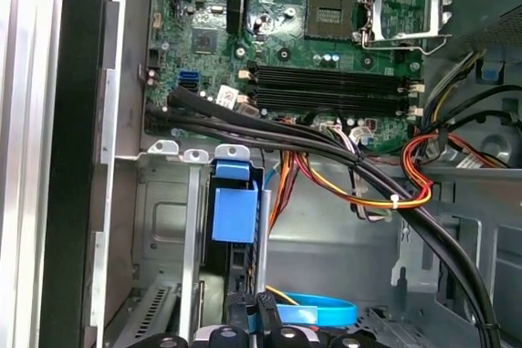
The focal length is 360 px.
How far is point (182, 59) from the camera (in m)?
0.32
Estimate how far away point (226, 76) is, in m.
0.32
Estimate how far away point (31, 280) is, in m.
0.34
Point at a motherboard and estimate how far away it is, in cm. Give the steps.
Position in the image: (276, 28)
Edges: (150, 26), (419, 47)
Span in the image = √((419 - 150)² + (47 - 26)²) = 270 px
Real span ≈ 23.9 cm
Depth = focal length · real span / span in the image = 360 · 23.9 / 270 = 31.9 cm
